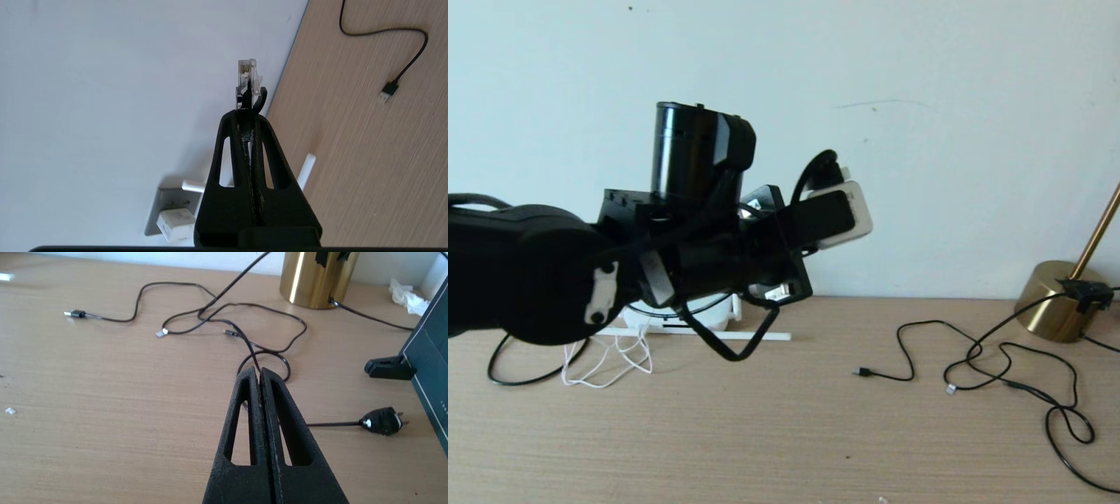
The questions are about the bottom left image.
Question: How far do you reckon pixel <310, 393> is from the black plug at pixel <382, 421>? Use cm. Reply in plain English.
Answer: Straight-line distance, pixel <310, 393> to the black plug at pixel <382, 421>: 9.1 cm.

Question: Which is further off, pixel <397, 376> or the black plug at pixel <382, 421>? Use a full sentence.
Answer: From the camera's viewpoint, the farther of pixel <397, 376> and the black plug at pixel <382, 421> is pixel <397, 376>.

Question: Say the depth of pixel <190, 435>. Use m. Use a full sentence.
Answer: The distance between the lens and pixel <190, 435> is 0.321 m.

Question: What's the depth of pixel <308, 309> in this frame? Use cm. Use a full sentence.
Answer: The camera sees pixel <308, 309> at a depth of 50.9 cm.

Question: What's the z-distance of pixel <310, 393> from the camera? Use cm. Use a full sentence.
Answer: From where the picture was taken, pixel <310, 393> is about 37.5 cm away.

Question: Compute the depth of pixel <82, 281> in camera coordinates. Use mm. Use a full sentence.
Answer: The distance between the lens and pixel <82, 281> is 537 mm.

